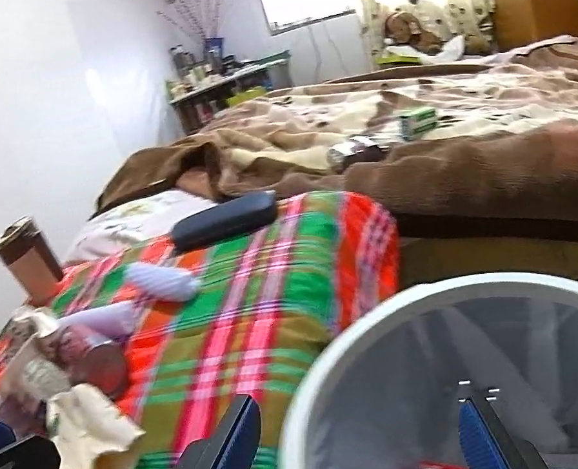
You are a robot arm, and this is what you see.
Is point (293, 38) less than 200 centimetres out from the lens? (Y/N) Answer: N.
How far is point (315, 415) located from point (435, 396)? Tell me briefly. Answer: Approximately 11 centimetres.
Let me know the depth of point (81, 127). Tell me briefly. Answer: Around 172 centimetres.
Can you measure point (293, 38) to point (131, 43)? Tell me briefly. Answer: About 109 centimetres.
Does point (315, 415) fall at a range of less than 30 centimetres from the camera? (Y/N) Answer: Y.
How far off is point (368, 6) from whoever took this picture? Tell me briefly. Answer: It's 225 centimetres away.
